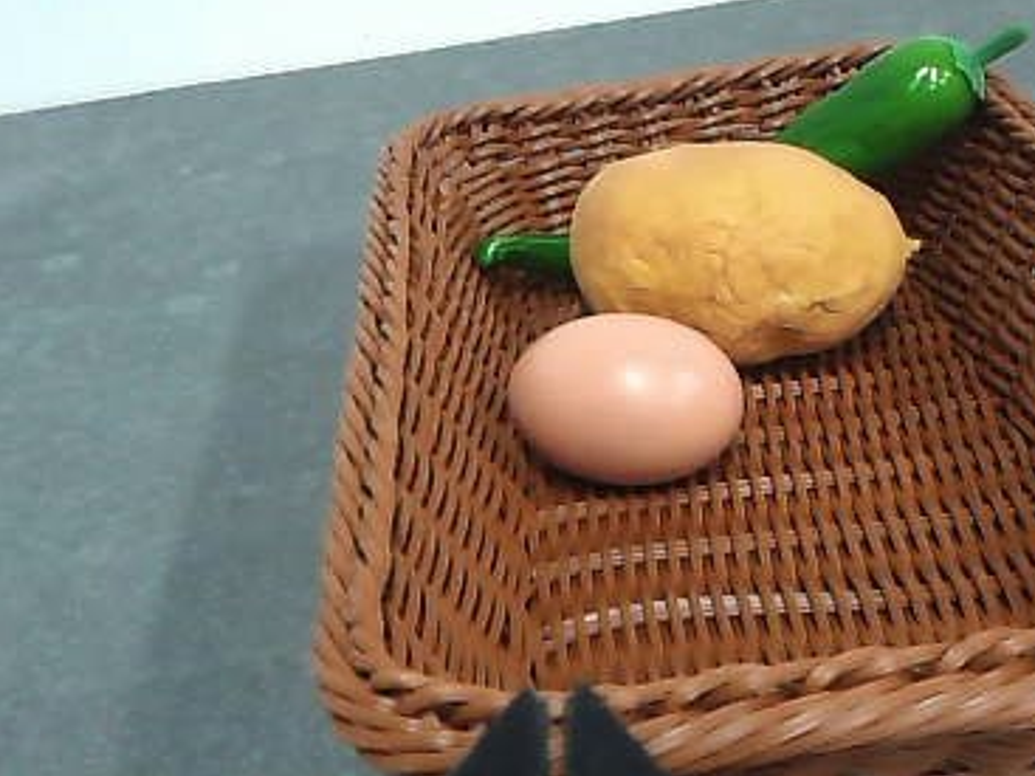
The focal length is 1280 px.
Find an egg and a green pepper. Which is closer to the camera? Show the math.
Egg: pixel (627, 402), depth ≈ 30.7 cm
Green pepper: pixel (920, 86), depth ≈ 37.7 cm
Comparison: 30.7 < 37.7
Answer: egg
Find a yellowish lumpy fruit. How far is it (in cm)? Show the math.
Position in the image: (745, 241)
Opposite edges: (585, 188), (890, 299)
Size in pixels = sqrt((890 - 585)^2 + (299 - 188)^2) = 325 px
True size ≈ 8.9 cm
Distance from the camera = focal length * true size / size in pixels = 1280 * 8.9 / 325 = 35.1 cm
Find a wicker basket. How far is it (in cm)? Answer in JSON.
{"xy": [1016, 543], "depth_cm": 29.6}
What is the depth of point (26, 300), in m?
0.495
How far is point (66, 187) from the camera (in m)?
0.596
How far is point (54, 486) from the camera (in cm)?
38.2
